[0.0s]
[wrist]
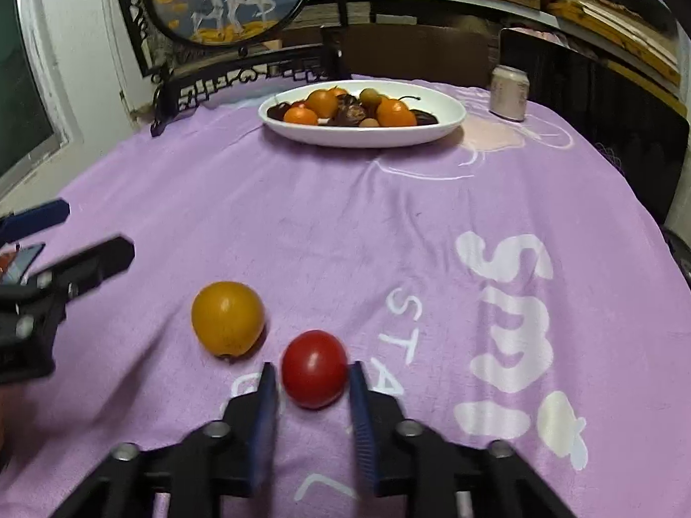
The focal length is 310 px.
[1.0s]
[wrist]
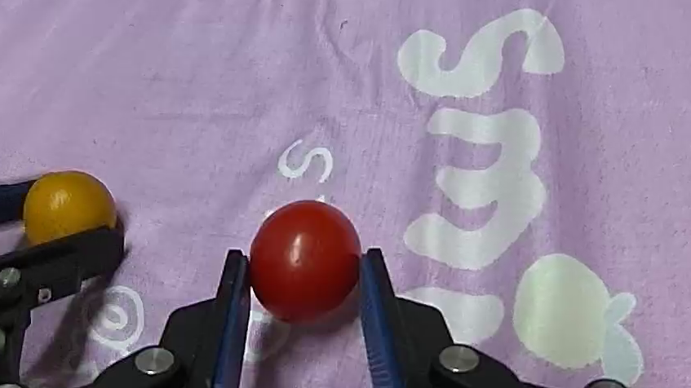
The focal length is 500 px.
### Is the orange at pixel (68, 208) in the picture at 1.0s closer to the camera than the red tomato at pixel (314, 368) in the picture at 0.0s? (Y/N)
N

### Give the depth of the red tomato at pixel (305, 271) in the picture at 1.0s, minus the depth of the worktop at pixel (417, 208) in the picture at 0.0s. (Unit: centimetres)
-9.5 centimeters

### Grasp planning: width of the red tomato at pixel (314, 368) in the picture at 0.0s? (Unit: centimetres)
2.8 centimeters

